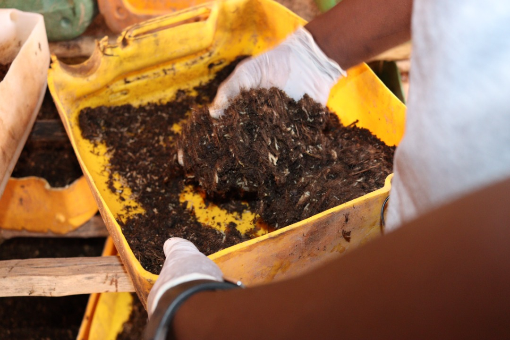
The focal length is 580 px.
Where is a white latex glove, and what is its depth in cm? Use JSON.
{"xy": [284, 72], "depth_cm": 61.0}
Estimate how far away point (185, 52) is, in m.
0.716
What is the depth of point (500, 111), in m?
0.369
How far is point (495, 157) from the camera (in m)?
0.370
